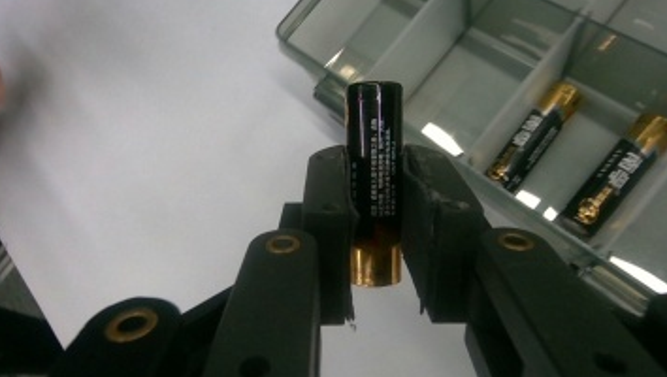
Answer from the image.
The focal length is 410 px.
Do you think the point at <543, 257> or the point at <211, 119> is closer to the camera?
The point at <543, 257>

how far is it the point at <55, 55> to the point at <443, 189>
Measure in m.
Roughly 0.301m

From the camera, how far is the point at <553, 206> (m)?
Roughly 0.159m

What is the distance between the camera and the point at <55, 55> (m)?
Roughly 0.279m

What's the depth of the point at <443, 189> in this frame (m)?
Roughly 0.081m

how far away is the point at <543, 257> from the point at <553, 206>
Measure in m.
Roughly 0.104m

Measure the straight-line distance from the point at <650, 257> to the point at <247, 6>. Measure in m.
Roughly 0.229m

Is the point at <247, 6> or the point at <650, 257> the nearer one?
The point at <650, 257>

